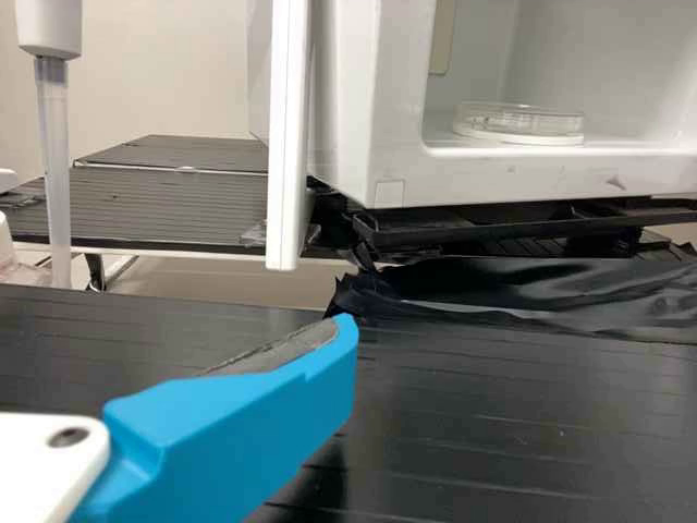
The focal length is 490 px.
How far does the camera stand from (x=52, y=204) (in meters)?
0.289

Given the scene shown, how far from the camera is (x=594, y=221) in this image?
0.374m

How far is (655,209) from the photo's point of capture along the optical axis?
0.411 metres

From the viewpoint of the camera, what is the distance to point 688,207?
418 millimetres

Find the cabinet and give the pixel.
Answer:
(382,64)

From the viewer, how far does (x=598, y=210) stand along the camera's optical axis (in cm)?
39.2

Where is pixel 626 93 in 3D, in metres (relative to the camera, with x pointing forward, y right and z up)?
(0.455, 0.257, 0.155)

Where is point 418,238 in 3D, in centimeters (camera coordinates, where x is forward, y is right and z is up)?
(30.8, 4.4, 1.4)

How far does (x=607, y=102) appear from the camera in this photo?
472 millimetres

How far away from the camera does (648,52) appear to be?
0.435m

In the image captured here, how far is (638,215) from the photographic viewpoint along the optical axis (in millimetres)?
397
